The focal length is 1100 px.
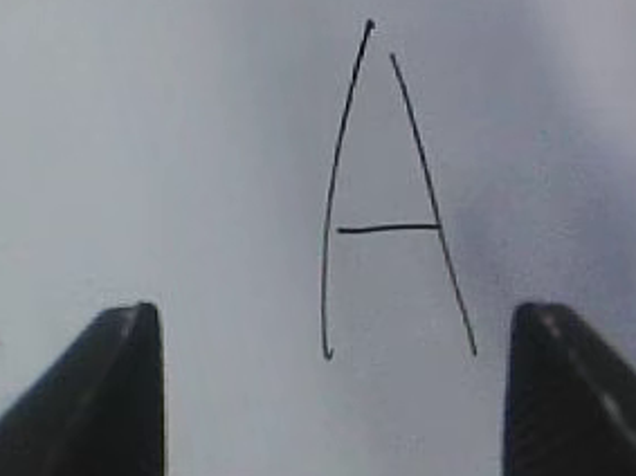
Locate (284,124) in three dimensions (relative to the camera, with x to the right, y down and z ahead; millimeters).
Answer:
(-13, -45, 438)

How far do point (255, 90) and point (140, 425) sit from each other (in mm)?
338

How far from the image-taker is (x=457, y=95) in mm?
471

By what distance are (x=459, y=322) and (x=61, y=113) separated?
17.9cm

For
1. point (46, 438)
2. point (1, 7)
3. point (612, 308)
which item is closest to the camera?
point (46, 438)

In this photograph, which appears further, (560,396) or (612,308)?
(612,308)

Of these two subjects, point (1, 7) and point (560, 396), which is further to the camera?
point (1, 7)

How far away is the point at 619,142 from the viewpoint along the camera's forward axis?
49.9 centimetres

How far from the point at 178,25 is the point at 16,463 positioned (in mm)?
356

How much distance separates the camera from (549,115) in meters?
0.49

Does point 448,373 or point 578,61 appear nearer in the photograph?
point 448,373

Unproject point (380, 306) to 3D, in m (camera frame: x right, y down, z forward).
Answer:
(0.025, 0.027, 0.444)

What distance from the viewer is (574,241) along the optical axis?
1.583 ft

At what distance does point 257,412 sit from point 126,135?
0.11 metres

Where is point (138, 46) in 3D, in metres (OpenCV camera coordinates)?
(-0.069, -0.074, 0.420)

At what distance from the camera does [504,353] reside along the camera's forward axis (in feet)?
1.51

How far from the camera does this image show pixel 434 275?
45.5 centimetres

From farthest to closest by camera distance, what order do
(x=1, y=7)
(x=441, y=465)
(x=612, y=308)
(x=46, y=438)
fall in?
1. (x=612, y=308)
2. (x=441, y=465)
3. (x=1, y=7)
4. (x=46, y=438)

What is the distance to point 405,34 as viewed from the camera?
0.47 meters

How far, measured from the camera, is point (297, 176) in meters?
0.44

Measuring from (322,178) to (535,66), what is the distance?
0.390 feet

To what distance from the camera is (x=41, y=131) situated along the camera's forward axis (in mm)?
402

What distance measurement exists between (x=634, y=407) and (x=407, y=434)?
0.35 meters
